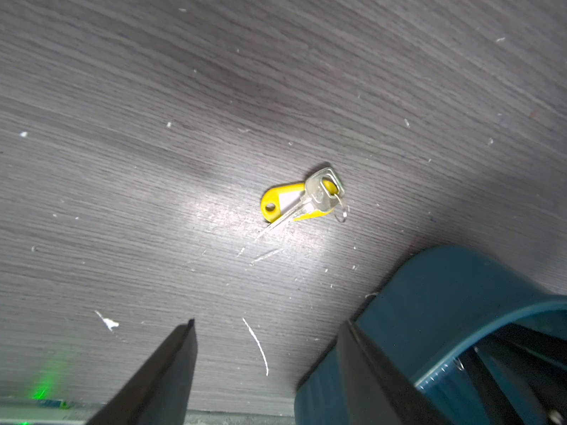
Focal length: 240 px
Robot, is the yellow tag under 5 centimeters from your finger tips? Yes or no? no
